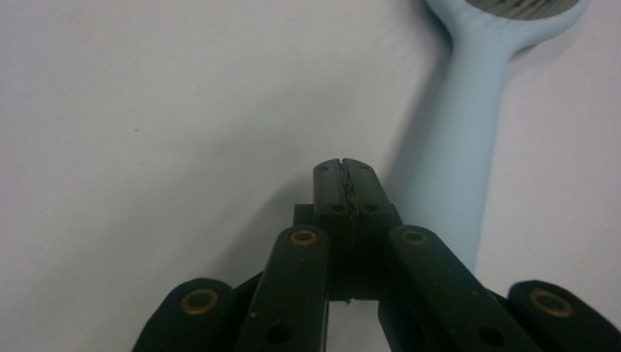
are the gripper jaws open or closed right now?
They look closed, with the two fingertips together.
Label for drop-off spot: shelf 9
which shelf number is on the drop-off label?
The label says shelf 9.
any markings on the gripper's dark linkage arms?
Yes, there are brass-coloured rings around the pivot points on the arms.
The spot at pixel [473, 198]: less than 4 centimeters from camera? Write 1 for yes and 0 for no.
0
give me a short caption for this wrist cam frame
Gripper beside a light blue handled object
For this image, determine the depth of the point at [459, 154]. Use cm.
about 10.3 centimeters
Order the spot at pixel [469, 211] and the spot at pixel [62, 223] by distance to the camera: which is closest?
the spot at pixel [469, 211]
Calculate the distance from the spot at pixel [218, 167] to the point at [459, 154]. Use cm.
about 8.8 centimeters
